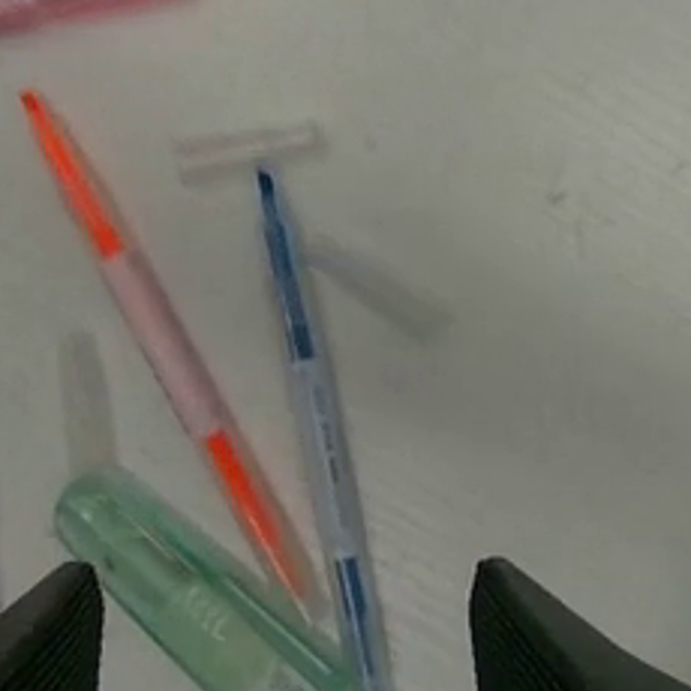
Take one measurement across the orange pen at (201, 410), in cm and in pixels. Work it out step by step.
True size: about 14.0 cm
Endpoints: (30, 92), (307, 605)
Size in the image = sqrt((307 - 30)^2 + (605 - 92)^2) = 583 px
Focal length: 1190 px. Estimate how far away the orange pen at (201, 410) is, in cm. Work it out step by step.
Depth = focal length * true size / size in the image = 1190 * 14.0 / 583 = 28.6 cm
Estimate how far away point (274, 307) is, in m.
0.281
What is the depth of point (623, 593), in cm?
27.7
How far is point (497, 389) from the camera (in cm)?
27.5
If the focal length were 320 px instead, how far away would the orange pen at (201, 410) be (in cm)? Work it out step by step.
Depth = focal length * true size / size in the image = 320 * 14.0 / 583 = 7.7 cm
